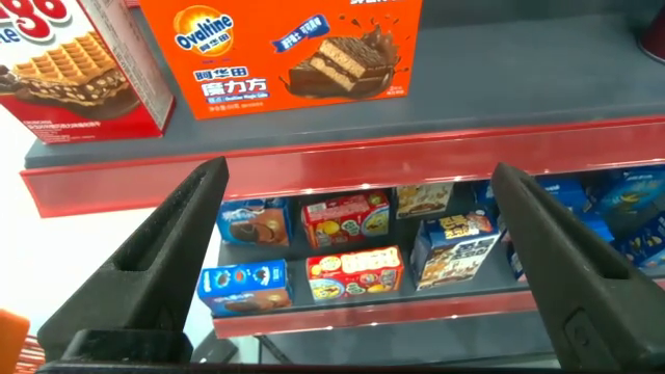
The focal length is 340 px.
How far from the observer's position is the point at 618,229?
1.885 ft

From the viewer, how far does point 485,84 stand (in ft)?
0.890

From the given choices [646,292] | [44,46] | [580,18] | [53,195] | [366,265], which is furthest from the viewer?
[366,265]

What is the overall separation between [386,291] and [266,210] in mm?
234

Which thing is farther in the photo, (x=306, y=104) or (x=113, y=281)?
(x=306, y=104)

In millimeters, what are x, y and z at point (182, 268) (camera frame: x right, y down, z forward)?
(-40, 21, 91)

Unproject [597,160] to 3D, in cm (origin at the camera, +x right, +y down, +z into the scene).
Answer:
(20.6, -2.4, 26.0)

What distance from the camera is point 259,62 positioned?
0.750 ft

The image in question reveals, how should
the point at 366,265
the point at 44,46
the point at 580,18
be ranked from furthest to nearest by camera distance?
1. the point at 366,265
2. the point at 580,18
3. the point at 44,46

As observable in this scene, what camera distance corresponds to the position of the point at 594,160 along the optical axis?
10.22 inches

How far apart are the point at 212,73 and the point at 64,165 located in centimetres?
12.9

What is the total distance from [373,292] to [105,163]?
16.35 inches

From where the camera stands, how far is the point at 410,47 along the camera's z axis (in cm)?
23.2

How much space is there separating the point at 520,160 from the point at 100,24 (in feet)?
0.952

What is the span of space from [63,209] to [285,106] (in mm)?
183

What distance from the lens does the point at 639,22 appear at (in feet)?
1.086

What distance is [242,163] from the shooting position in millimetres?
244

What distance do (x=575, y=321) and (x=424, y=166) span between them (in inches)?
7.05

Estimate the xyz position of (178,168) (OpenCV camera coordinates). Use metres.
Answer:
(-0.110, -0.017, 0.243)

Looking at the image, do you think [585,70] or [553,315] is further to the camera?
[585,70]

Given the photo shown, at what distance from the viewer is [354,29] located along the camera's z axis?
0.217 meters

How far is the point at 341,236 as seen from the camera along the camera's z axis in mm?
592

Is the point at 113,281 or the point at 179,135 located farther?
the point at 179,135
